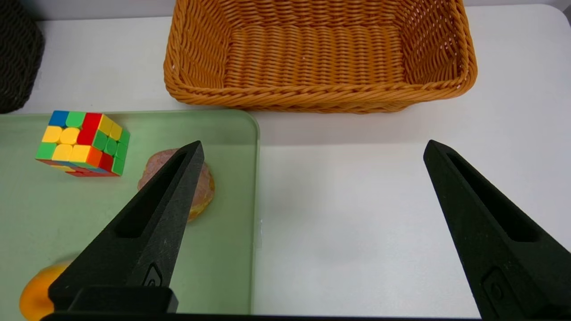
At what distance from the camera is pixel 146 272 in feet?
0.23

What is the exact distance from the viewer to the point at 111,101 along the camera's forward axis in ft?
1.23

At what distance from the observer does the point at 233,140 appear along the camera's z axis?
343 mm

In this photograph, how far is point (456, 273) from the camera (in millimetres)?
281

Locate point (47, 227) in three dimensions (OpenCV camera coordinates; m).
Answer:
(-0.266, 0.072, 0.318)

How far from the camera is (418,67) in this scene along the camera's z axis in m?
0.33

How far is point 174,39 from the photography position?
29.0 cm

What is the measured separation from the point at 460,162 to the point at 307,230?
22.0 cm

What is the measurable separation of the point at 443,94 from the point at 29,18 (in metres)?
0.52

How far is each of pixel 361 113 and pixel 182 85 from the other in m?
0.20

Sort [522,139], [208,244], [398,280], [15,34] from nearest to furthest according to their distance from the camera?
1. [398,280]
2. [208,244]
3. [522,139]
4. [15,34]

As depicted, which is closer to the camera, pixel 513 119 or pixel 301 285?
pixel 301 285

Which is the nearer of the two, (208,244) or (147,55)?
(208,244)

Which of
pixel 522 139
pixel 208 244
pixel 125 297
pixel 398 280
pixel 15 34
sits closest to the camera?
pixel 125 297

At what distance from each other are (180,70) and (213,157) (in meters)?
0.10

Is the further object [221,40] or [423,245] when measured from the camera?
[221,40]

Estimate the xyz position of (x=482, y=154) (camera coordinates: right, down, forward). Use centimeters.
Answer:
(22.0, -0.8, 32.3)

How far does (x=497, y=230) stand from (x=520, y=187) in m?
0.31

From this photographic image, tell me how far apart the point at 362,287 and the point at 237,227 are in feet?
0.46

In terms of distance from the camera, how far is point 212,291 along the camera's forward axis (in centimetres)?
28.7

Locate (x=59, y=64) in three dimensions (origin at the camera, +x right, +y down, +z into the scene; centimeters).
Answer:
(-31.8, -13.7, 40.1)

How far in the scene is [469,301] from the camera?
0.892 ft

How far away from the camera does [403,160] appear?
32.6 centimetres
